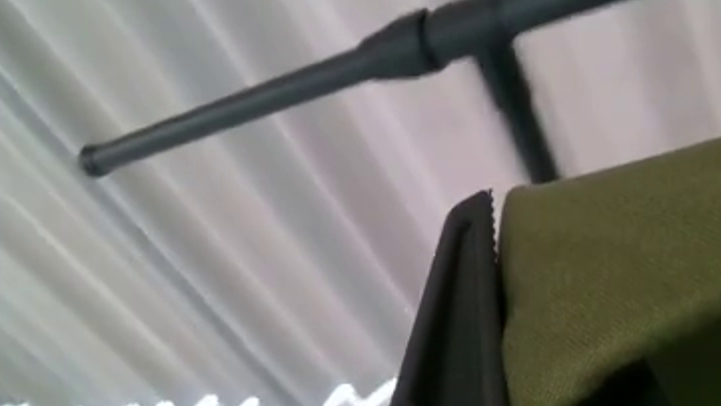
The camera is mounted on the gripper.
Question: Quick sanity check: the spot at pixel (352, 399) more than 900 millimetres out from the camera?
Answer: yep

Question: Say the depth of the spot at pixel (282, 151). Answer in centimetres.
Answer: 136.9

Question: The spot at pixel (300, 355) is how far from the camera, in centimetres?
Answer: 179.6

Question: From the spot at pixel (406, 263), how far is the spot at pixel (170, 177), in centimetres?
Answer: 55.6

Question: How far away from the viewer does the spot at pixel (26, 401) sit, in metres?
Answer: 2.651

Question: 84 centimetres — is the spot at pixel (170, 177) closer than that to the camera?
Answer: nope

